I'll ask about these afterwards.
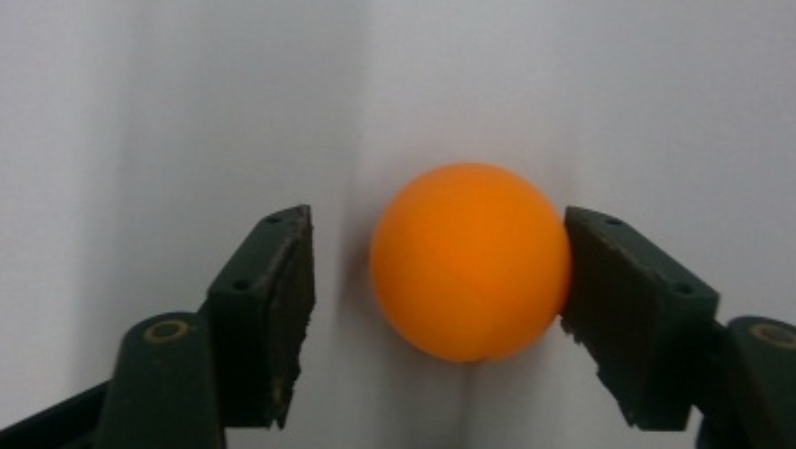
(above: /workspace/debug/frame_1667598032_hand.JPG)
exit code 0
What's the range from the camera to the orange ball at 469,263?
About 8.6 centimetres.

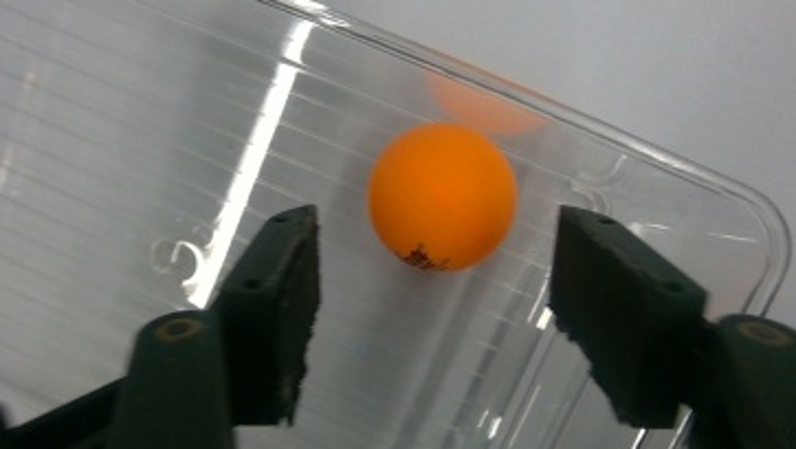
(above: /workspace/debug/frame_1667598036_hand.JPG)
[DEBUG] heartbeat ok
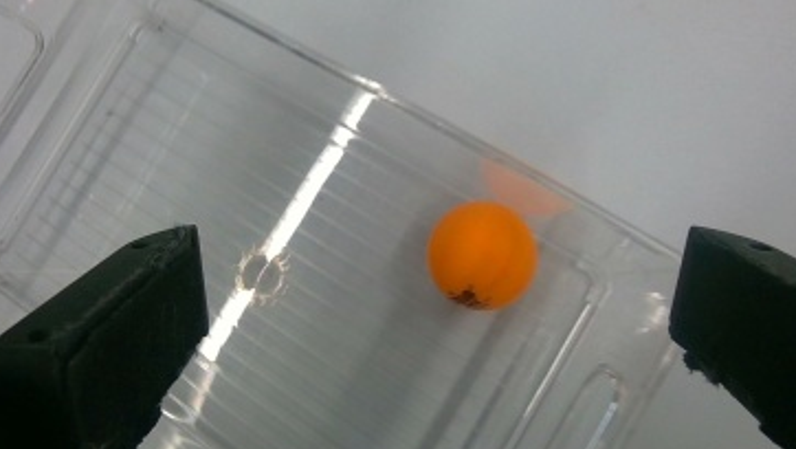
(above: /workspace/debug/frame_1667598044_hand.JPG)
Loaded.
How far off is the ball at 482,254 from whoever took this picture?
About 16.4 centimetres.

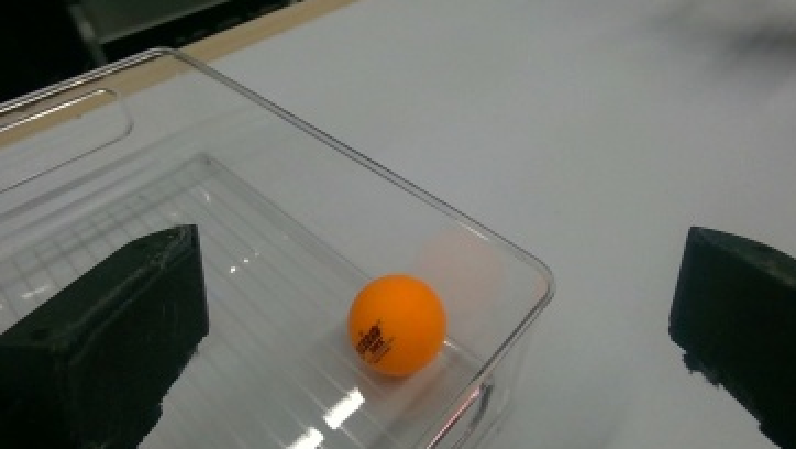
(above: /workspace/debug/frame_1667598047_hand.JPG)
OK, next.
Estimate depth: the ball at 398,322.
About 18.4 centimetres.

